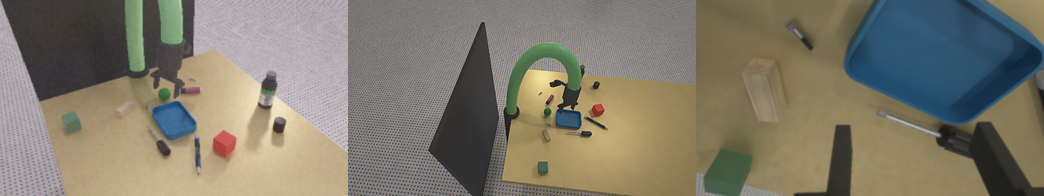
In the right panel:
How far away from the viewer does the screwdriver @ x=943, y=135 sit? No need to be exact. Tell me briefly. Around 0.26 meters.
the depth at the tray @ x=940, y=46? No need to be exact. Tell me briefly. Estimated at 0.20 meters.
The cube @ x=727, y=174 is further than the bolt @ x=799, y=35 by how much? No need to be exact. Tell me briefly. Approximately 0.11 meters.
Tell me the distance from the camera to the block @ x=764, y=89. No need to be exact. Tell me briefly. The block @ x=764, y=89 sits about 0.22 meters away.
Estimate the real-world distance between the block @ x=764, y=89 and the bolt @ x=799, y=35. No need to be exact. Tell me briefly. I get 0.06 meters.
For the point at x=828, y=150 and the point at x=955, y=108, whose distance to the camera is larger? Tell me briefly. The point at x=828, y=150 is the farther one.
